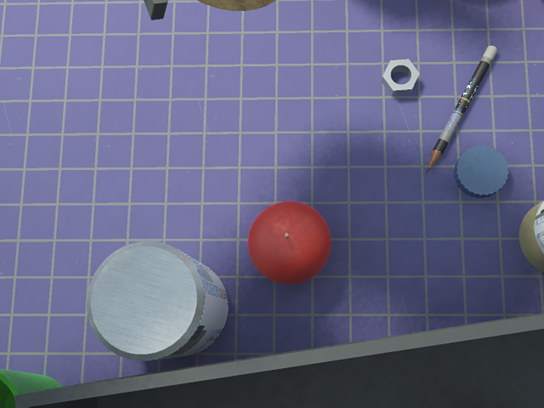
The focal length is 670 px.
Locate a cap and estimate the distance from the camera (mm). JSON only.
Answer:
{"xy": [480, 172], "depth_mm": 515}

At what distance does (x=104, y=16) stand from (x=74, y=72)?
5.5 centimetres

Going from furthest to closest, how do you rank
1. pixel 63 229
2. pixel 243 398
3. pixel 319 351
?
pixel 63 229 > pixel 243 398 > pixel 319 351

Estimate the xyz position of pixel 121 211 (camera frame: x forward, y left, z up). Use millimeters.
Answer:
(545, 120, -6)

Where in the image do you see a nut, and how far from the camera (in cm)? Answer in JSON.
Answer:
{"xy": [404, 68], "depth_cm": 54.2}

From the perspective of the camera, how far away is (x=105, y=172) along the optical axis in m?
0.553

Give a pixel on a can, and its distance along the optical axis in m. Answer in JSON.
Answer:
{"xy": [155, 303], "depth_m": 0.417}

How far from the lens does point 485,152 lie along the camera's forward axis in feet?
1.698

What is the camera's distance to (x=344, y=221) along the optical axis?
20.83 inches

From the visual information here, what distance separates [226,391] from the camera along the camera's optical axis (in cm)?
50.8

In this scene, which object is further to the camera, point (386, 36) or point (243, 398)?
point (386, 36)

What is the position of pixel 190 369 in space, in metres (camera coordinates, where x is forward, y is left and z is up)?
(0.398, 0.048, -0.097)

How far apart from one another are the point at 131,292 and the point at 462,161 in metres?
0.270

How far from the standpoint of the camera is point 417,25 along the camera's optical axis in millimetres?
557

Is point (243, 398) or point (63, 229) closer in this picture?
point (243, 398)

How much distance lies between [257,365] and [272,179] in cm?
18.5

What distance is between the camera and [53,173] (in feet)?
1.825

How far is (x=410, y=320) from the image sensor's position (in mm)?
510

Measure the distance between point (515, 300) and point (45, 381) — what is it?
0.355m

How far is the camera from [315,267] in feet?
1.581

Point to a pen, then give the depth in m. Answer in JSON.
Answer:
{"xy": [462, 104], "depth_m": 0.531}
